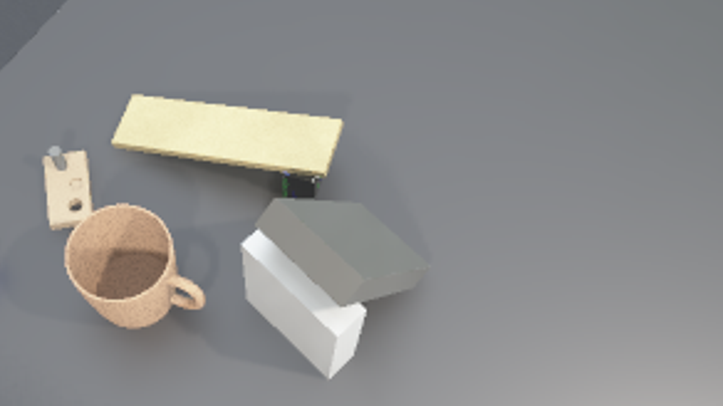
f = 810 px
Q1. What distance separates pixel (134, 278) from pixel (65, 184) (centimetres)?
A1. 12.6

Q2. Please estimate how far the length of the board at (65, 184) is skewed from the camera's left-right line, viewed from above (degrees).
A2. 77

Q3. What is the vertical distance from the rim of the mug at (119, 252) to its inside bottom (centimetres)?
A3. 8.6

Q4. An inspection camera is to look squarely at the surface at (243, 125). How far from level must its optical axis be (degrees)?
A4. 76

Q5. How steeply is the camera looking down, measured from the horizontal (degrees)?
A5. 62

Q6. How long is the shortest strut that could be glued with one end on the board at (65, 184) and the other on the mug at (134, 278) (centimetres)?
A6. 4.5

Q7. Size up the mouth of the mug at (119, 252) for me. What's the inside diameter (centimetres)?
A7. 8.9

